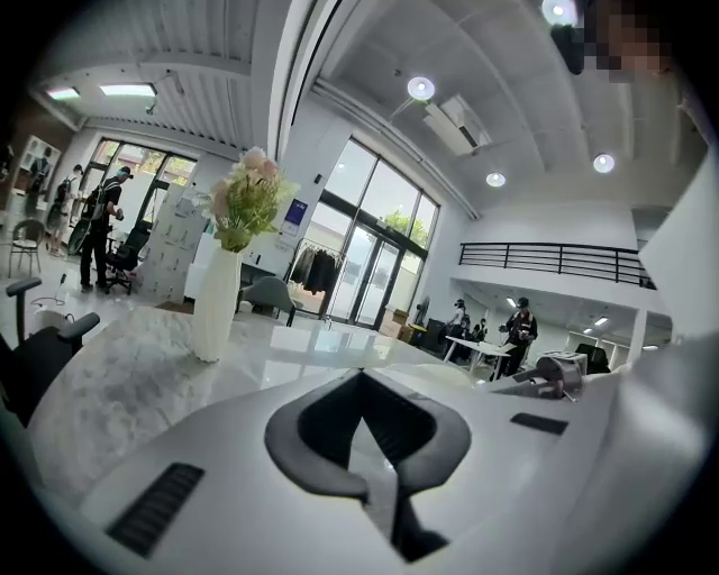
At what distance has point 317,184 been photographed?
3062 millimetres

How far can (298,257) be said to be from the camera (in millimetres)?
3141

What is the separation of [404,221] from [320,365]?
4788mm

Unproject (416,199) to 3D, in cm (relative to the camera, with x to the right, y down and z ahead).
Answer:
(173.7, -263.0, 462.4)

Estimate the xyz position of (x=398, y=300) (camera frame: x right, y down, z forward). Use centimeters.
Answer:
(114.3, 38.6, 476.9)

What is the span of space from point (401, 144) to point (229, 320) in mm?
4994

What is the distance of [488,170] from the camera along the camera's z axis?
12.312ft

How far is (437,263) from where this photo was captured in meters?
4.819

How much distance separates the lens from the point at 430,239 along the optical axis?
4935 mm

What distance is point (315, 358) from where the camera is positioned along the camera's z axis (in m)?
0.448

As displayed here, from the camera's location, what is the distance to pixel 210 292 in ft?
0.743

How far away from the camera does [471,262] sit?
15.944 feet

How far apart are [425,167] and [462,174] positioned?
5.444ft

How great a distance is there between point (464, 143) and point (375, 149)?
222.2 centimetres

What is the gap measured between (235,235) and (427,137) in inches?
220.97

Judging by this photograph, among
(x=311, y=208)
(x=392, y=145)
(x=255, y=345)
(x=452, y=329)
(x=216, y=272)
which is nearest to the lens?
(x=216, y=272)

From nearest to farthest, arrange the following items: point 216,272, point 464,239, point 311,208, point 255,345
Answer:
point 216,272, point 255,345, point 311,208, point 464,239

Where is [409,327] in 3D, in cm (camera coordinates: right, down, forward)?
(124.7, 98.6, 398.2)

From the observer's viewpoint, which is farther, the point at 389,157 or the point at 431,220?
the point at 431,220

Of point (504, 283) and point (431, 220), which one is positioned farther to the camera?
point (431, 220)

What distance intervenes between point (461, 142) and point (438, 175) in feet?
3.727

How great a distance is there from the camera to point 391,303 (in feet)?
15.279
